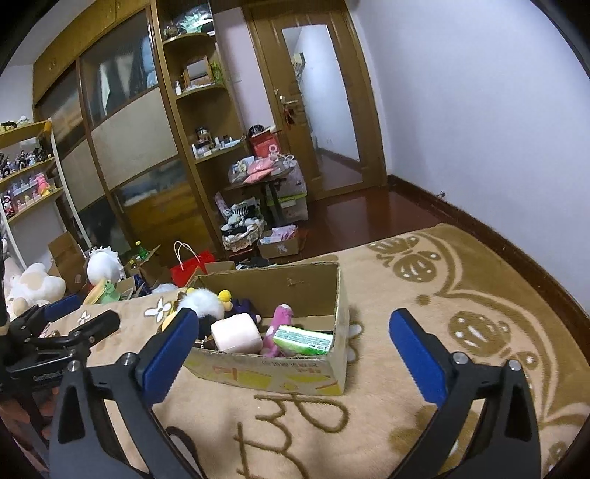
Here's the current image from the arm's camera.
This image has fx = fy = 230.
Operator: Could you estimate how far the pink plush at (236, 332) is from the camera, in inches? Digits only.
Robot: 9.4
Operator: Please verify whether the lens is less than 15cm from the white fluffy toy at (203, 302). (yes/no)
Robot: no
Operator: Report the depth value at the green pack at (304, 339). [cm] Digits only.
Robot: 24.2
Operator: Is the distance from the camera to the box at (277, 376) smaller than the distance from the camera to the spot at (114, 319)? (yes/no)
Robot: no
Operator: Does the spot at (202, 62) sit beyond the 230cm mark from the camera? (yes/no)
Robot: no
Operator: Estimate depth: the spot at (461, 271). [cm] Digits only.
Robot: 35.1
